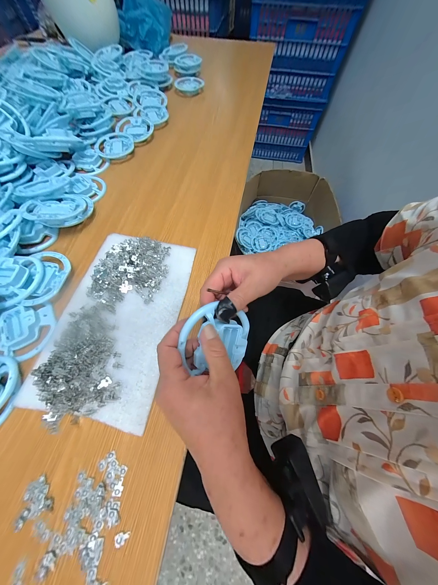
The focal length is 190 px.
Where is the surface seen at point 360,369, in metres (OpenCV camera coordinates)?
(0.154, 0.084, 0.204)

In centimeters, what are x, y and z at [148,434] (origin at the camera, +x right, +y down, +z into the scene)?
(-9.4, 19.0, 25.0)

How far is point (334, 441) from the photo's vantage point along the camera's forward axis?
20.9cm

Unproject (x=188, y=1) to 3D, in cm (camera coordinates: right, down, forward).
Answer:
(-17.4, -166.9, 107.3)

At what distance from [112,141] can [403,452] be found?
802 mm

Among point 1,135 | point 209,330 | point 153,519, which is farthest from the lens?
point 1,135

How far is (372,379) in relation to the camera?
190 mm

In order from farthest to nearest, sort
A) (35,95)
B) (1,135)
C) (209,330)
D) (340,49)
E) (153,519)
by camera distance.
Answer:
1. (340,49)
2. (35,95)
3. (1,135)
4. (153,519)
5. (209,330)

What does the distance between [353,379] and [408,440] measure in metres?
0.064

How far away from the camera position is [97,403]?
25.5 centimetres

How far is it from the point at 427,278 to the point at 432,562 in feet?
0.716

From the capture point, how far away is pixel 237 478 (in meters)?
0.154

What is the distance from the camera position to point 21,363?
0.942 ft

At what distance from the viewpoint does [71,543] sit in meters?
0.210

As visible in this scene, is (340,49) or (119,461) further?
(340,49)

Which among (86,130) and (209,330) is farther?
(86,130)

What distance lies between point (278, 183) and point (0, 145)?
3.945ft

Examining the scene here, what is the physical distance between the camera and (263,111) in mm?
1430

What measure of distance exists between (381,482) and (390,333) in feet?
0.413

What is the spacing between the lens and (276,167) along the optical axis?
186.5cm

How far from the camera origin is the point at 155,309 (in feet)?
1.044

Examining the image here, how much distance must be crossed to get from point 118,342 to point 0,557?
0.785 ft

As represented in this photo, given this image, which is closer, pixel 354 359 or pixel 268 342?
pixel 354 359
